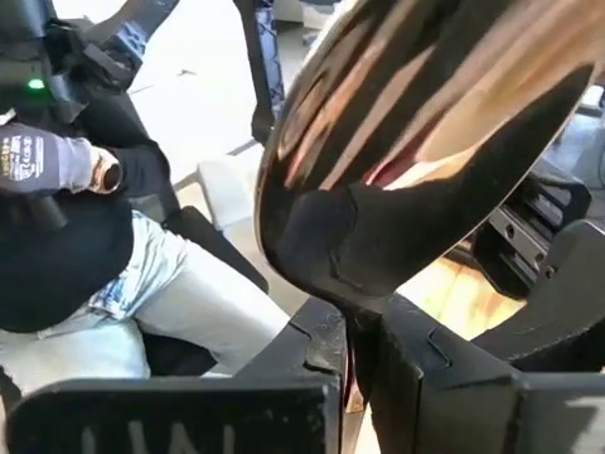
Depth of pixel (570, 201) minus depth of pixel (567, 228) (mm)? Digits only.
27
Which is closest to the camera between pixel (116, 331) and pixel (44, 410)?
pixel (44, 410)
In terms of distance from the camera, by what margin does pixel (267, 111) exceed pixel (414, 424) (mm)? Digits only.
646
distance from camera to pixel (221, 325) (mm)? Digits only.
777
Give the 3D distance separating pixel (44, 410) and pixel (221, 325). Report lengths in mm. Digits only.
773
